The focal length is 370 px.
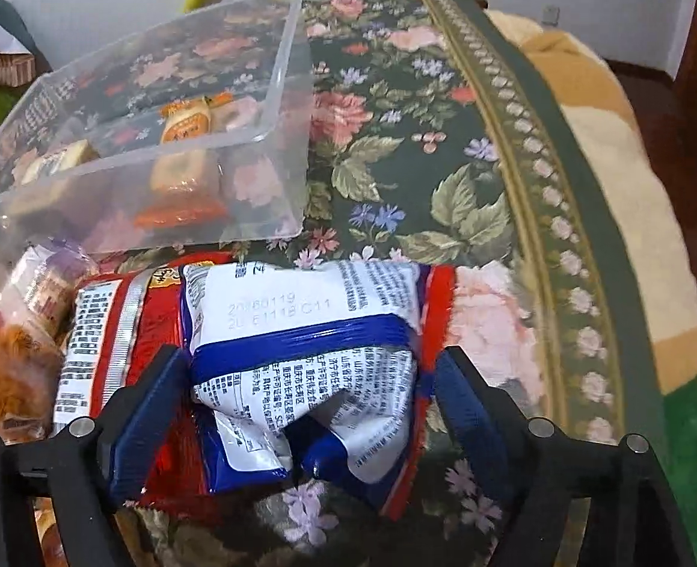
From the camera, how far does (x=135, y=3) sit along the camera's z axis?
36.17 inches

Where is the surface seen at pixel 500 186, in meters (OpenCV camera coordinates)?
(0.076, -0.046, 0.169)

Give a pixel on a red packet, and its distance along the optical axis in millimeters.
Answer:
(127,328), 127 millimeters

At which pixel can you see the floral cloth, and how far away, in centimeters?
(440, 159), 18.7 centimeters

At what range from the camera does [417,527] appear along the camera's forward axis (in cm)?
10.7

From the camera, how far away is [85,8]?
863 mm

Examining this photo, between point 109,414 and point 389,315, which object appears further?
point 389,315

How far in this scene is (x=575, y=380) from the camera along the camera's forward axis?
12.0 centimetres

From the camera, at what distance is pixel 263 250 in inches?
6.92

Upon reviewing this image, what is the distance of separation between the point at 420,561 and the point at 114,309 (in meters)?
0.153

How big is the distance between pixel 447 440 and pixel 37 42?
6.167 feet

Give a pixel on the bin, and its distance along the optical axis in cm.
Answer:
[139,123], 25.3 cm

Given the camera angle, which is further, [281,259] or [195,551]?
[281,259]

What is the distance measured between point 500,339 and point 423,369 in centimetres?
4.2

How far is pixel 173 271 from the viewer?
14.3cm

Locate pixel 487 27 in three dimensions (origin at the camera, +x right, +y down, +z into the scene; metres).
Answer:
(0.143, -0.242, 0.280)

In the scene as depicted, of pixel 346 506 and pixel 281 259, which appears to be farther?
pixel 281 259

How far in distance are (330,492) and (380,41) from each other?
0.339m

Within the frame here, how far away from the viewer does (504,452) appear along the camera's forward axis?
6.8 centimetres

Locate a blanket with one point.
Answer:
(638, 232)

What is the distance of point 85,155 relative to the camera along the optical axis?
0.628ft
